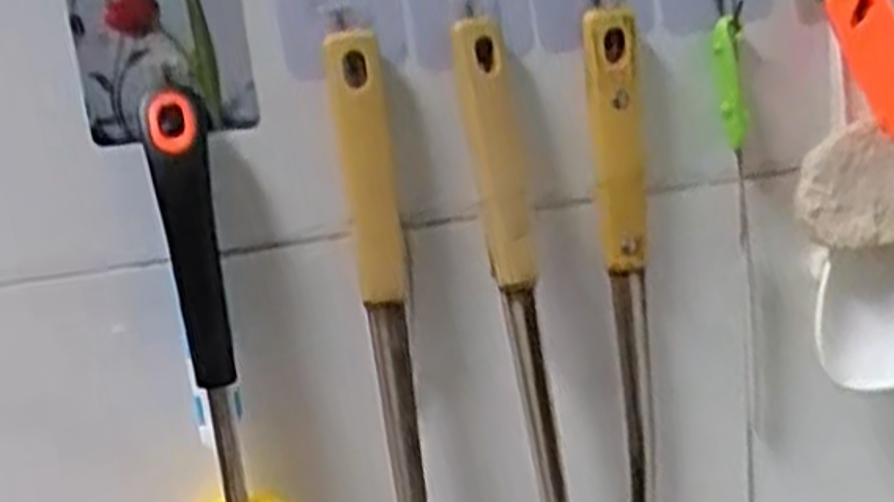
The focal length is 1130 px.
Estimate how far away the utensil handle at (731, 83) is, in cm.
54.1
